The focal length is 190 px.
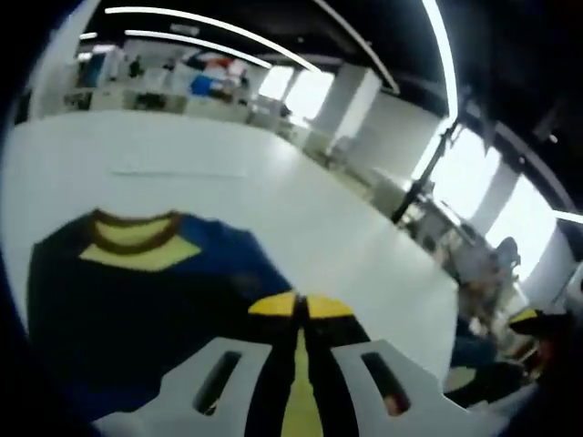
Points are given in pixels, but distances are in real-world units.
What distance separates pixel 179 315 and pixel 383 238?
48.1 cm

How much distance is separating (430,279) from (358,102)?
14.429 feet

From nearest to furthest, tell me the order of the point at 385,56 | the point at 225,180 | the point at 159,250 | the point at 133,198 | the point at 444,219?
1. the point at 159,250
2. the point at 133,198
3. the point at 225,180
4. the point at 444,219
5. the point at 385,56

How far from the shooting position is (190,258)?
0.19m

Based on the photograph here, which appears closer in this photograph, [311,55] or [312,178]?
[312,178]

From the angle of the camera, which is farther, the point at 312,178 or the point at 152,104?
the point at 152,104

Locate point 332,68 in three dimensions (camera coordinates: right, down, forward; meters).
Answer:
(1.010, -4.445, 4.713)

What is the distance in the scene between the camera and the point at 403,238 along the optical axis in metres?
0.54

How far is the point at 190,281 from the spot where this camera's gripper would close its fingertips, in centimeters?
11.7

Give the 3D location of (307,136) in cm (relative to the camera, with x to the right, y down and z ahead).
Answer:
(13.3, -125.0, 299.0)

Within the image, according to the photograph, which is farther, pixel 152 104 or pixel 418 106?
pixel 418 106

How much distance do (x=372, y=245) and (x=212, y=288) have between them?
0.35 meters

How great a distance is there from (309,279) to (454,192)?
4654 millimetres

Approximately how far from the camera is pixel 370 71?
129.21 inches

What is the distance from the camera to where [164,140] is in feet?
1.33

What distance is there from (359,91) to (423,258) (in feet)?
13.98

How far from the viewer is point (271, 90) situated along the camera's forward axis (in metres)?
6.49

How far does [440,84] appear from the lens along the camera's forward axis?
2.27 meters

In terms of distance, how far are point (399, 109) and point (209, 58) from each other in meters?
7.55

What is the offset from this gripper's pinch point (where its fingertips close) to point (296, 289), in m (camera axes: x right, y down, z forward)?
(-0.001, 0.046, 0.104)

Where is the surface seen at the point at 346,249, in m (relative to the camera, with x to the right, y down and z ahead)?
(0.090, 0.070, 0.356)

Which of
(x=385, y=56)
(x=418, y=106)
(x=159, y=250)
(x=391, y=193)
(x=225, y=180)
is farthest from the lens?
(x=418, y=106)

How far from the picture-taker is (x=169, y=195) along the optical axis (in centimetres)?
26.0

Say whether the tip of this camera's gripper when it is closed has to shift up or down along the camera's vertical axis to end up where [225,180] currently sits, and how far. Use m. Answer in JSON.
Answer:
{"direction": "up", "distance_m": 0.117}

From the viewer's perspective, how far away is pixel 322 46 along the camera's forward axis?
3488mm

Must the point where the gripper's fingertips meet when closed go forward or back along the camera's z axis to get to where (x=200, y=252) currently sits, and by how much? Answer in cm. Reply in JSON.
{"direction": "forward", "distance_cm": 7.8}

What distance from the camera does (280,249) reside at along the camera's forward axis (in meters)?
0.28
